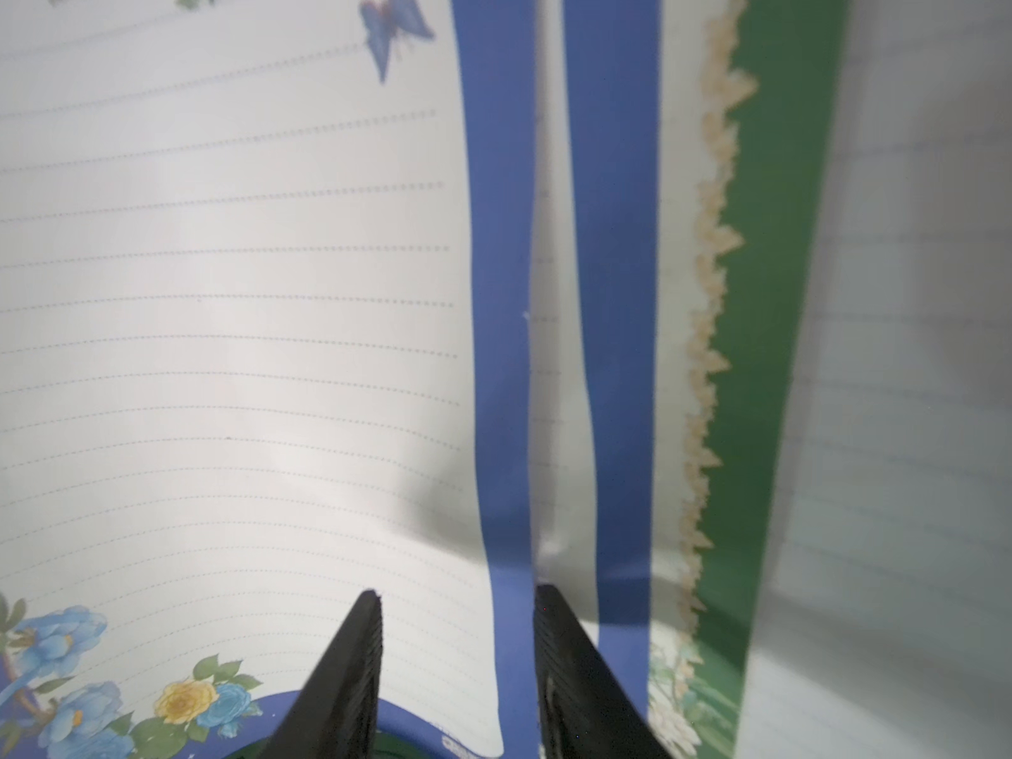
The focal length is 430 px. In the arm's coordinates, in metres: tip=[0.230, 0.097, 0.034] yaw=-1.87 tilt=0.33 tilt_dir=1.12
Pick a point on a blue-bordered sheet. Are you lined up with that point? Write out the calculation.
Blue-bordered sheet: at (181, 295)
Where the gripper would land: (469, 574)
Gap right in the image ≈ -0.066 m
Gap up in the image ≈ 0.060 m
Image right, in the arm's axes = (cos(yaw), sin(yaw)) = (cos(-1.87), sin(-1.87)) = (-0.295, -0.956)
Image up, in the arm's axes = (-sin(yaw), cos(yaw)) = (0.956, -0.295)
Move = gap right × image right + gap up × image up = -0.066 × (-0.295, -0.956) + 0.060 × (0.956, -0.295) = (0.077, 0.045) m
New position = tip + move = (0.230, 0.097) + (0.077, 0.045) = (0.307, 0.142) m
Distance to move = √(0.077² + 0.045²) = 0.089 m
Lined up (within 0.02 m)? 0.089 ≥ 0.02, so no
